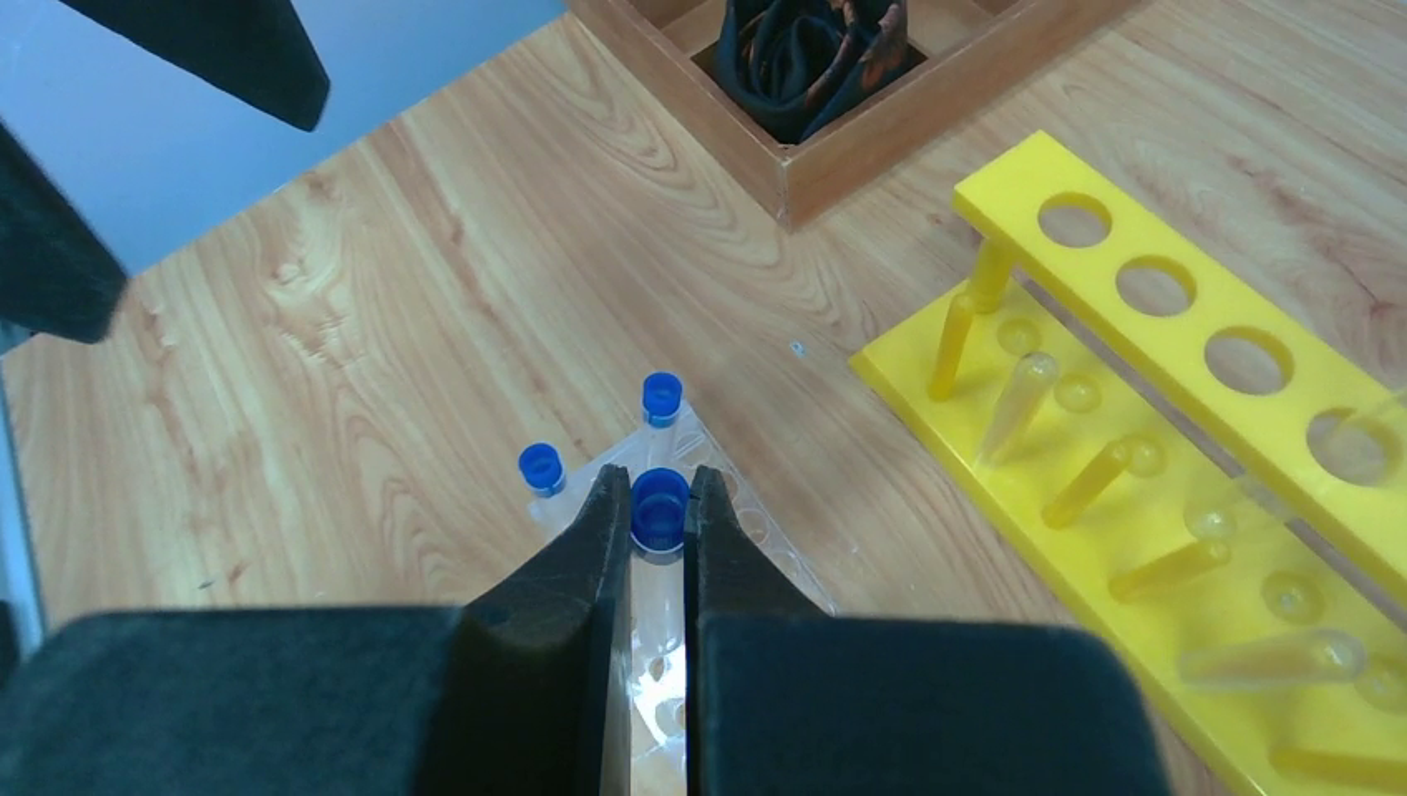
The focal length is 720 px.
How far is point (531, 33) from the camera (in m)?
0.449
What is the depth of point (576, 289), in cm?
35.9
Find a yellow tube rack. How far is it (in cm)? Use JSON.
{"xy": [1263, 654], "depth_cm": 19.1}
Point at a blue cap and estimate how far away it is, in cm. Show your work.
Position in the image: (661, 393)
Endpoints: (662, 372), (662, 427)
Size in pixels = 427 - 372 = 55 px
Real size ~ 1.8 cm
Depth = focal length * real size / size in pixels = 720 * 1.8 / 55 = 23.6 cm
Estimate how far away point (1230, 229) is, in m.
0.312
